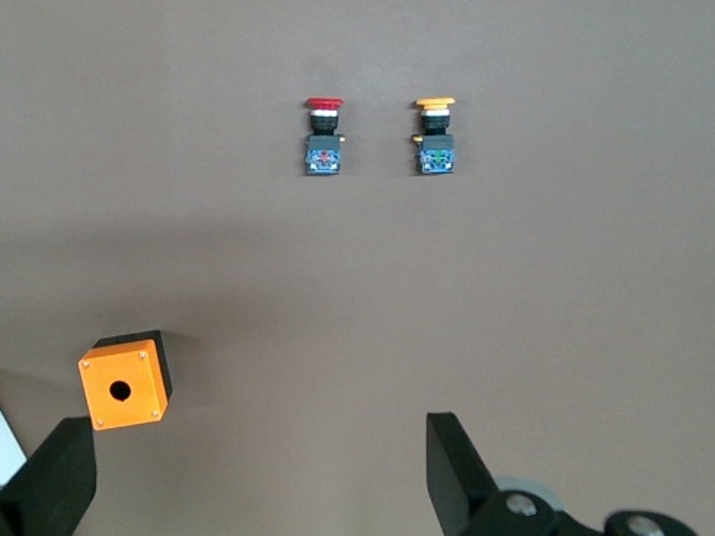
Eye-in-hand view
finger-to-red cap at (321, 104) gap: 0.444 meters
